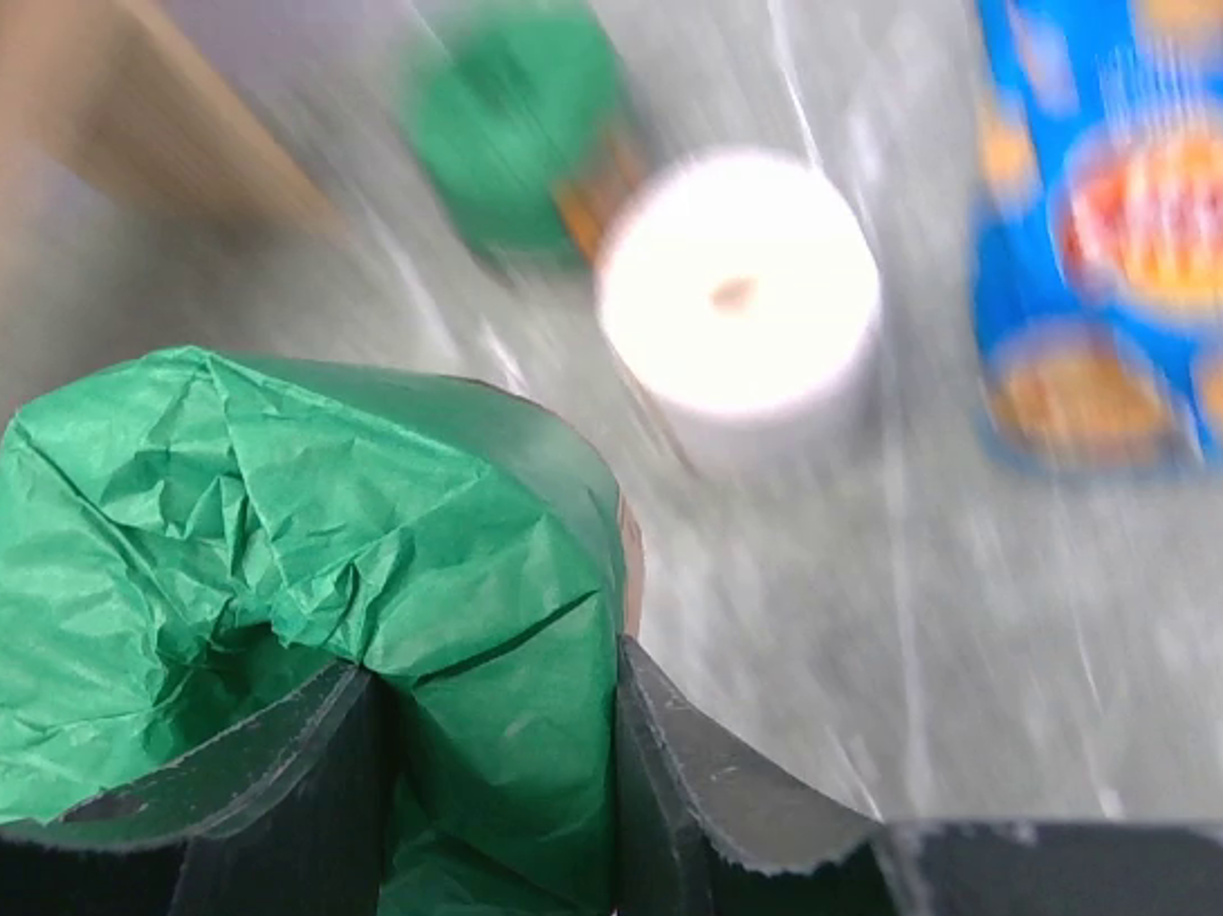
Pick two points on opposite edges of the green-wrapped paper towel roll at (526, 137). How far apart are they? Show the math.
Physical size ≈ 10.5 cm
Edges: (423, 161), (625, 115)
Size in pixels = √((625 − 423)² + (161 − 115)²) = 207 px
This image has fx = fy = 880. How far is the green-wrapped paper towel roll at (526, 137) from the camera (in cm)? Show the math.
Distance from the camera = focal length × physical size ÷ size in pixels = 880 × 10.5 ÷ 207 = 44.6 cm
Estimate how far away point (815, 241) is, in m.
0.388
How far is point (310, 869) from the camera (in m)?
0.083
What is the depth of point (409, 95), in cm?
46.4
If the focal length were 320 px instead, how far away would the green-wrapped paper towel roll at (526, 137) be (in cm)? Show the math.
Distance from the camera = focal length × physical size ÷ size in pixels = 320 × 10.5 ÷ 207 = 16.2 cm
